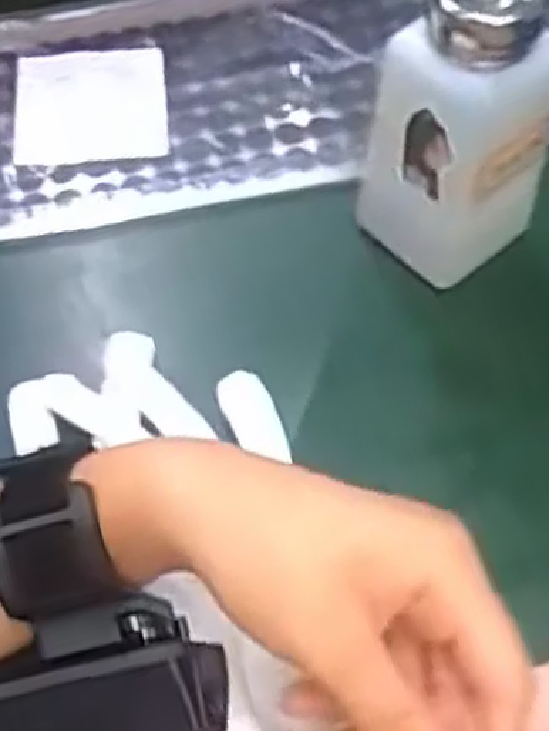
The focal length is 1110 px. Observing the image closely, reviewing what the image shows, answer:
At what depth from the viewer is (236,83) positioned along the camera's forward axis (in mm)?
527

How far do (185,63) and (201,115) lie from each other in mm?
35

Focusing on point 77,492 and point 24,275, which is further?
point 24,275

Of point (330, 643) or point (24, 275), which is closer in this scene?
point (330, 643)

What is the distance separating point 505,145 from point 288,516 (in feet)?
0.595

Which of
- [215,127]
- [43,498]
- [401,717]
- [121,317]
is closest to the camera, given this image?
[401,717]

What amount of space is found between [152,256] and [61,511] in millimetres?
190

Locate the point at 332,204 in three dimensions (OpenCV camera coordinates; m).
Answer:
(0.025, -0.071, 0.490)

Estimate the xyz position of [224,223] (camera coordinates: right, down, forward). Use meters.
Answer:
(-0.022, -0.062, 0.486)

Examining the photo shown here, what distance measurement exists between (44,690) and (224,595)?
7.3cm

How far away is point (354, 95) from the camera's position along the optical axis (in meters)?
0.519

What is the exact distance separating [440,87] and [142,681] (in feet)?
0.734

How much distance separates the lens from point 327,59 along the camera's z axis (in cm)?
53.3

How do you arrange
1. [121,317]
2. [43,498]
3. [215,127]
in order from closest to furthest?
1. [43,498]
2. [121,317]
3. [215,127]

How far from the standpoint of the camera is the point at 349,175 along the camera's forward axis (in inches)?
19.50

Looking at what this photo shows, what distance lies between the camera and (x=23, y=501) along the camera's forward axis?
30.9 cm

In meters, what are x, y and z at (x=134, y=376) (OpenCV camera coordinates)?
(-0.054, 0.004, 0.427)

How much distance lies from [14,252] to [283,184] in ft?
0.397

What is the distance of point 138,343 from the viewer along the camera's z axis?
0.437 meters

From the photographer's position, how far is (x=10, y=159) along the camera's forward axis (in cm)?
49.4

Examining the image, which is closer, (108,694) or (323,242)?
(108,694)

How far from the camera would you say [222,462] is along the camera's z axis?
308 mm

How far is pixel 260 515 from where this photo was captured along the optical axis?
0.296 metres
